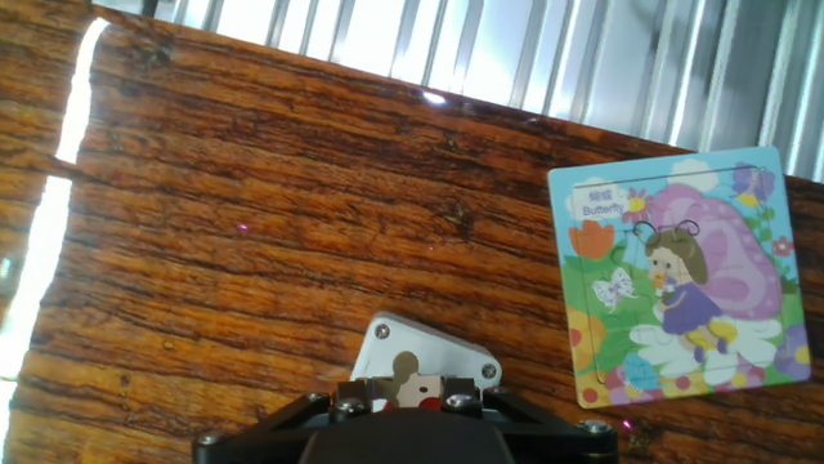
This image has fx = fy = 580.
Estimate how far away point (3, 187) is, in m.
0.355
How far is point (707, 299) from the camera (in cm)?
36.4
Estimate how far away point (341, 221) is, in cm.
36.2
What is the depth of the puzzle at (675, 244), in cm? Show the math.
Real size ~ 14.8 cm
Edges: (664, 157), (696, 394)
Size in the image = sqrt((696 - 664)**2 + (394 - 157)**2) = 239 px
Distance from the camera = focal length * real size / size in the image = 580 * 14.8 / 239 = 35.9 cm
